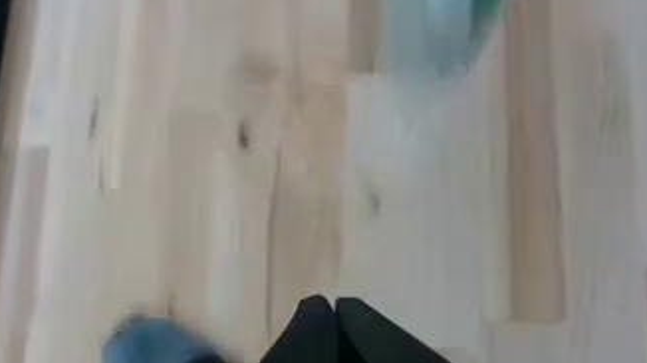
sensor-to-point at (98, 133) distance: 0.460 metres
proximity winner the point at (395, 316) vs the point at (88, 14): the point at (395, 316)
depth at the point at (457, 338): 0.381 metres
